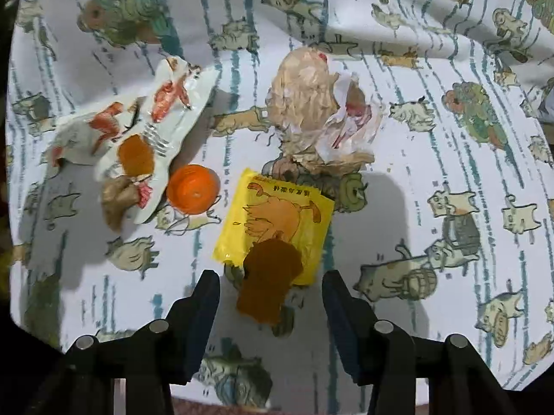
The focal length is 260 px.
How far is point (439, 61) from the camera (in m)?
0.186
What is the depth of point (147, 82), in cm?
20.1
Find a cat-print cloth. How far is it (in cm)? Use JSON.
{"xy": [452, 21], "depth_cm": 16.1}
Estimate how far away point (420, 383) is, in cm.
11.2
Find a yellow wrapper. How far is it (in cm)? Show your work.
Location: (266, 208)
Endpoints: (228, 213), (323, 241)
Size in the image = √((323 − 228)² + (241 − 213)²) = 99 px
Actual size ≈ 5.8 cm
Distance from the camera = focal length × actual size ÷ size in the image = 260 × 5.8 ÷ 99 = 15.2 cm
